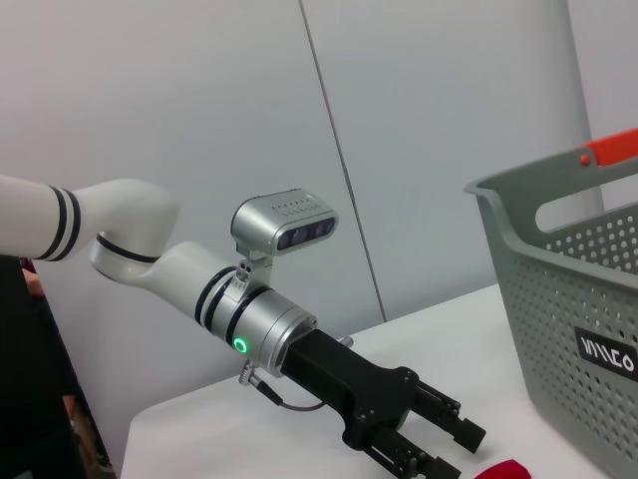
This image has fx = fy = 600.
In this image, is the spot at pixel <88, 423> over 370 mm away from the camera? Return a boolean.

true

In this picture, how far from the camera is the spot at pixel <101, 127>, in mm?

about 727 mm

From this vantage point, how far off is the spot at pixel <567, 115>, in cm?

about 84.7 cm

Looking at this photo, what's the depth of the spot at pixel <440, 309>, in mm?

about 786 mm

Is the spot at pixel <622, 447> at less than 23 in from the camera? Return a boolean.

true

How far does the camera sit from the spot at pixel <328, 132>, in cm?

about 78.7 cm

